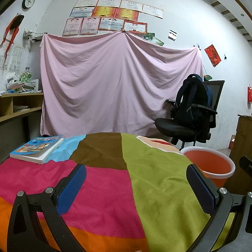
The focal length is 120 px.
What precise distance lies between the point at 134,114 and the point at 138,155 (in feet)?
2.952

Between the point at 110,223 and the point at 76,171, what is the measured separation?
94mm

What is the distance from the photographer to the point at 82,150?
32.7 centimetres

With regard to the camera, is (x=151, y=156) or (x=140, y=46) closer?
(x=151, y=156)

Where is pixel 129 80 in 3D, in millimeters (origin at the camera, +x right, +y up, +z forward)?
(31, 457, 1130)

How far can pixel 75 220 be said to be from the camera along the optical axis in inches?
4.42

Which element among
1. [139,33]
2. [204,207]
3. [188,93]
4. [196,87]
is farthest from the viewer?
[139,33]

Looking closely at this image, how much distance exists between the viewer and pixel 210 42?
116.9 cm

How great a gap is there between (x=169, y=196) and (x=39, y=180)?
25.7 cm

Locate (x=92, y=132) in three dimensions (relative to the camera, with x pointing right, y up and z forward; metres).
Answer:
(-0.338, -0.059, 1.162)

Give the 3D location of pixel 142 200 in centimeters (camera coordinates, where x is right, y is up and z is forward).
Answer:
(2.5, -12.3, 16.5)

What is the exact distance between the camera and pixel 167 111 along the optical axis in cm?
123.7

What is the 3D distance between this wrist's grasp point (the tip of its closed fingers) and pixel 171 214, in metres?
0.109

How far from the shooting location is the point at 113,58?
41.24 inches

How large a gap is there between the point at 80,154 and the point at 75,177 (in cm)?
22.6

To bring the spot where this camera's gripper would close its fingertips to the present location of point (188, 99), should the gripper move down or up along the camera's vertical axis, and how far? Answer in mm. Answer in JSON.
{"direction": "up", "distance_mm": 255}

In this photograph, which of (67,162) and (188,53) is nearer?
(67,162)

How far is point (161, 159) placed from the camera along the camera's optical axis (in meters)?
0.313

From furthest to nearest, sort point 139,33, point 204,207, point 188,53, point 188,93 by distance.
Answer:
point 188,53
point 139,33
point 188,93
point 204,207

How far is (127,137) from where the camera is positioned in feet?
1.508

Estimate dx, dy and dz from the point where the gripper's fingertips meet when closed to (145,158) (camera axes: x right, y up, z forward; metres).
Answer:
(0.043, -0.049, 0.188)

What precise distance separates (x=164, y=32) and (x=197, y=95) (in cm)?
95.6

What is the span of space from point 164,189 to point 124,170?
0.100 m

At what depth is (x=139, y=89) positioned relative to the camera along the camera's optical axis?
1162 mm

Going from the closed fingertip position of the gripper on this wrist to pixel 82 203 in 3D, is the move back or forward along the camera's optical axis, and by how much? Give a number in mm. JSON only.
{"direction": "forward", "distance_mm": 20}

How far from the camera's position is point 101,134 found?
19.74 inches

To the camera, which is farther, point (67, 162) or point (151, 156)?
point (151, 156)
